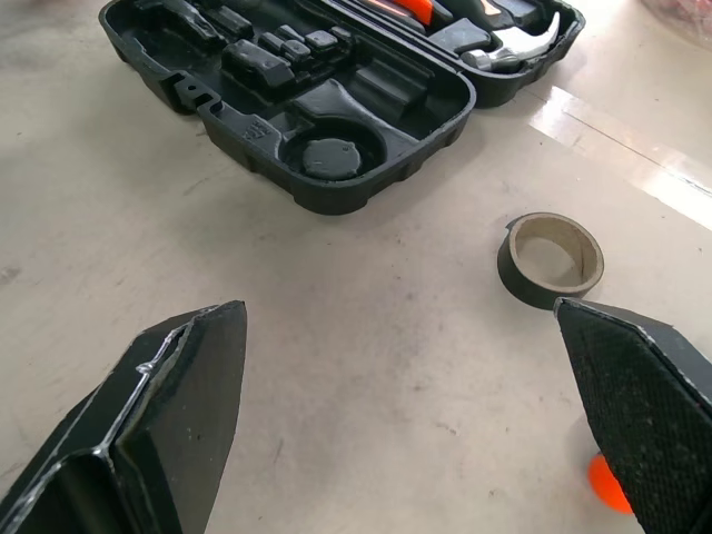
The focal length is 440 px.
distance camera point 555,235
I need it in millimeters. About 230 millimetres.
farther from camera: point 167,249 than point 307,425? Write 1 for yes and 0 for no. 1
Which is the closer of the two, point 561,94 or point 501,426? Point 501,426.
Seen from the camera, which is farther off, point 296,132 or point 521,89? Point 521,89.
